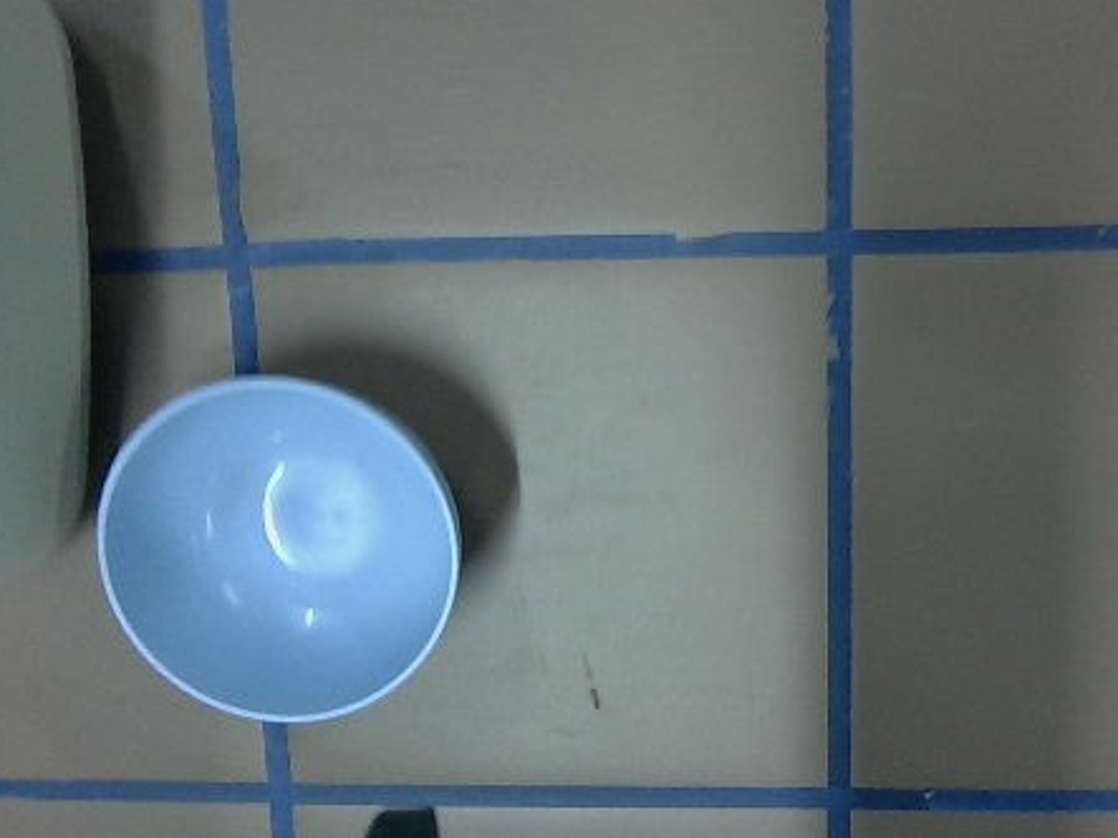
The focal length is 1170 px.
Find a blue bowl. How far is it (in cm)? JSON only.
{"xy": [278, 533], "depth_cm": 49.3}
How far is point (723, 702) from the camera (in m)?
0.496
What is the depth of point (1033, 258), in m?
0.458
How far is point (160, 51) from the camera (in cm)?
46.1
